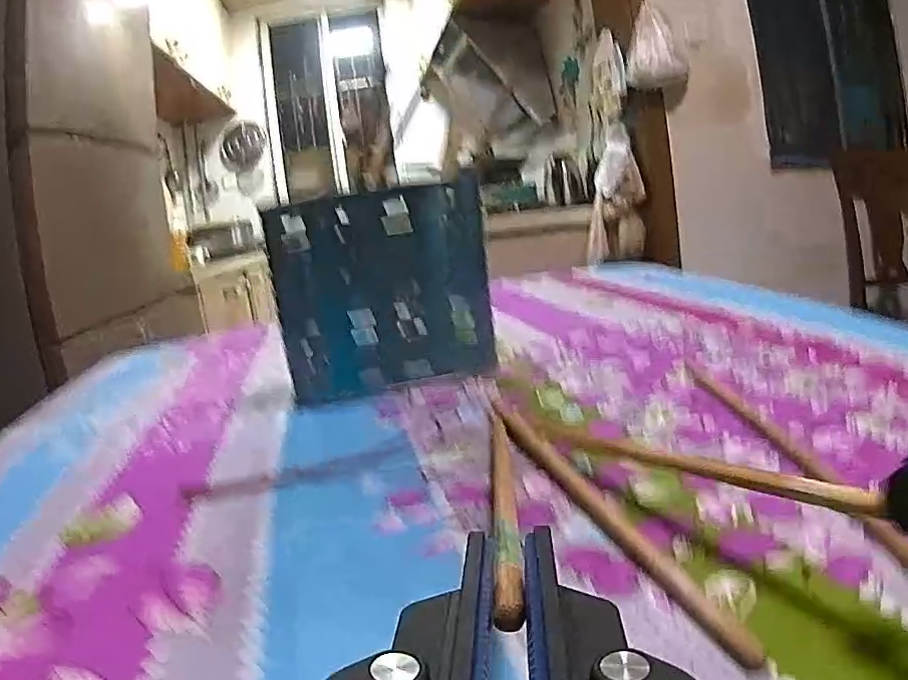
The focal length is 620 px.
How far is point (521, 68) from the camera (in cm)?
228.7
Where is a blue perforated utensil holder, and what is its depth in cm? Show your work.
Location: (378, 294)
Edge pixels: (277, 310), (487, 272)
Span in pixels = sqrt((487 - 277)^2 + (310 - 272)^2) = 213 px
Real span ≈ 14.3 cm
Distance = focal length * real span / span in pixels = 620 * 14.3 / 213 = 41.6 cm
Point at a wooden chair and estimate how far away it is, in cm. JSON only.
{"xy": [878, 224], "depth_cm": 176.1}
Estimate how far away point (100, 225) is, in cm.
92.9
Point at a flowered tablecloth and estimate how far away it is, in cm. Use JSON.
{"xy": [125, 563], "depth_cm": 22.4}
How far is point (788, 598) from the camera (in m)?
0.166
